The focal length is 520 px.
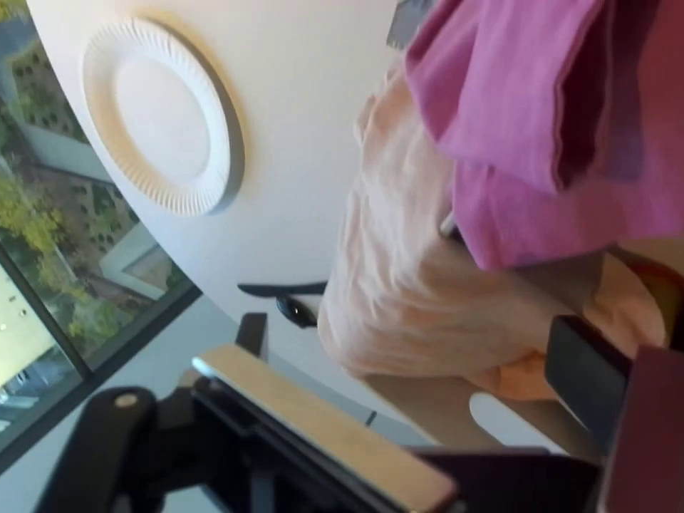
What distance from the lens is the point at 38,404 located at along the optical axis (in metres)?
1.596

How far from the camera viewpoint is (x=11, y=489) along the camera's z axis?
1.269 meters

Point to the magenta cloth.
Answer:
(515, 106)

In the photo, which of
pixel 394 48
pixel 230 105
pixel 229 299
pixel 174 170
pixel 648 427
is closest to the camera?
pixel 648 427

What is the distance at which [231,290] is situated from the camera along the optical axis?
71.0cm

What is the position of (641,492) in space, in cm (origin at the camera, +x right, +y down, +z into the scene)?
(4.1, 3.3, 7.5)

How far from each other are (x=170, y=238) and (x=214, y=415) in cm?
65.3

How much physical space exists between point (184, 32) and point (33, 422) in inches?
57.32

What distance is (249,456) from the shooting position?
0.322 feet

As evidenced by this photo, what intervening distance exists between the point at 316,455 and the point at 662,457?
5.5 centimetres

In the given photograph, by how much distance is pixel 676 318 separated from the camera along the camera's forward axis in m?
0.410

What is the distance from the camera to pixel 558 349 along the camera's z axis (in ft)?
0.524

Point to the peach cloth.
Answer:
[401,284]

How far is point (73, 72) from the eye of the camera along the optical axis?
2.044 feet

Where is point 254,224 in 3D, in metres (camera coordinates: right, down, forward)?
(-0.104, -0.038, 0.611)

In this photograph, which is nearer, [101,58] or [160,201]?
[101,58]

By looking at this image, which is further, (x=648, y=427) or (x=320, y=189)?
(x=320, y=189)

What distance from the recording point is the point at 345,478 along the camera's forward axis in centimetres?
7.8

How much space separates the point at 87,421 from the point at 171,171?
1.911 ft
